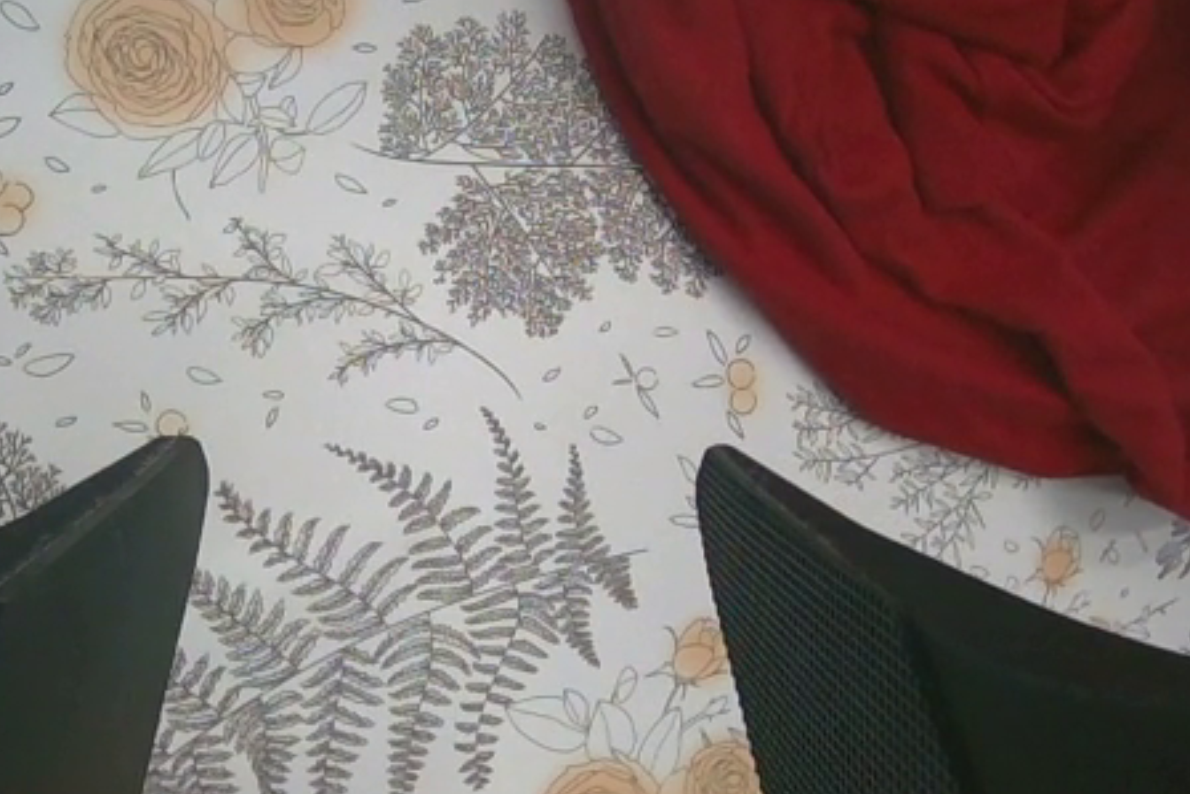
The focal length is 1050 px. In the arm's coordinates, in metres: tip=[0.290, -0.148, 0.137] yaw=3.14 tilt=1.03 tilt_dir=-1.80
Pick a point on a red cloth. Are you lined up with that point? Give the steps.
Red cloth: at (912, 43)
Spot straight below the gripper: (280, 461)
Offset right in the picture ≈ 0.174 m
Offset up in the picture ≈ 0.120 m
Picture right, in the arm's axes = (cos(yaw), sin(yaw)) = (cos(3.14), sin(3.14)) = (-1.000, 0.002)
Picture up, in the arm's axes = (-sin(yaw), cos(yaw)) = (-0.002, -1.000)
Move = offset right × picture right + offset up × picture up = 0.174 × (-1.000, 0.002) + 0.120 × (-0.002, -1.000) = (-0.174, -0.120) m
New position = tip + move = (0.290, -0.148) + (-0.174, -0.120) = (0.116, -0.268) m
Distance to move = √((-0.174)² + (-0.120)²) = 0.211 m
Lined up (within 0.02 m)? 0.211 ≥ 0.02, so no
